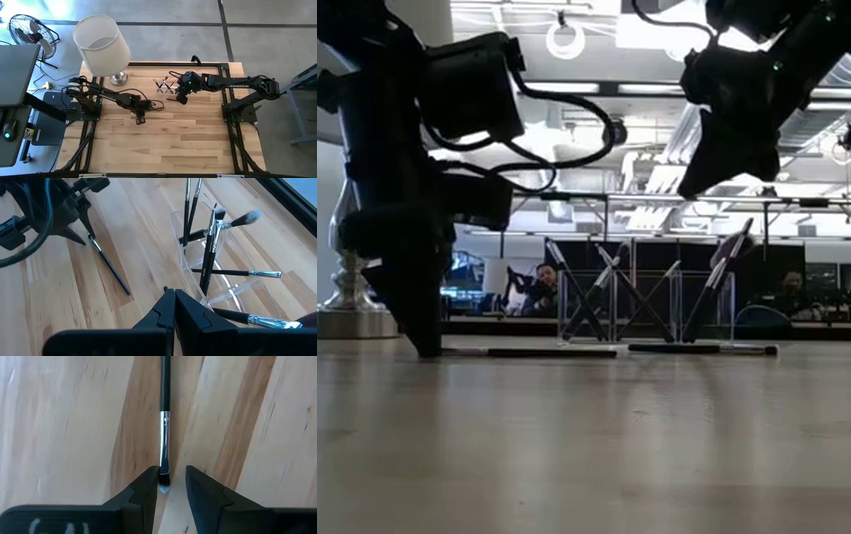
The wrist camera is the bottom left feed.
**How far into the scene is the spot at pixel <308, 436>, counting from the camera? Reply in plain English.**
The z-distance from the camera to the spot at pixel <308, 436> is 9.2 cm.

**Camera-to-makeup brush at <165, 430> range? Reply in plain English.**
The distance from the camera to the makeup brush at <165, 430> is 9.2 cm.

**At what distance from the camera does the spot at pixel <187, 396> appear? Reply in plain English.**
In camera coordinates, the spot at pixel <187, 396> has a depth of 9.2 cm.

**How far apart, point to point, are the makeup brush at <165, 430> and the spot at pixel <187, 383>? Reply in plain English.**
The distance from the makeup brush at <165, 430> to the spot at pixel <187, 383> is 3.0 cm.

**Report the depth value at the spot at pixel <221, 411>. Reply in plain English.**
The distance between the lens and the spot at pixel <221, 411> is 9.2 cm.

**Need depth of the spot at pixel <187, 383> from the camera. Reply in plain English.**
The camera sees the spot at pixel <187, 383> at a depth of 9.1 cm.

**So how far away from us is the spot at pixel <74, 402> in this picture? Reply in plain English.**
The depth of the spot at pixel <74, 402> is 9.5 cm.

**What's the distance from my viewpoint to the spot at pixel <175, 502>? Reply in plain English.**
The depth of the spot at pixel <175, 502> is 10.0 cm.

